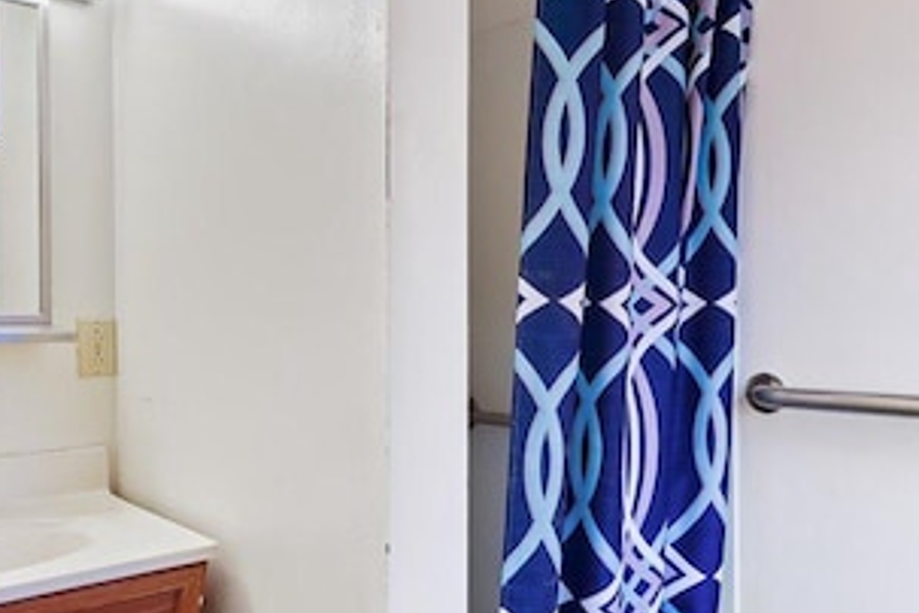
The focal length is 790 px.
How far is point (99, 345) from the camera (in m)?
1.495
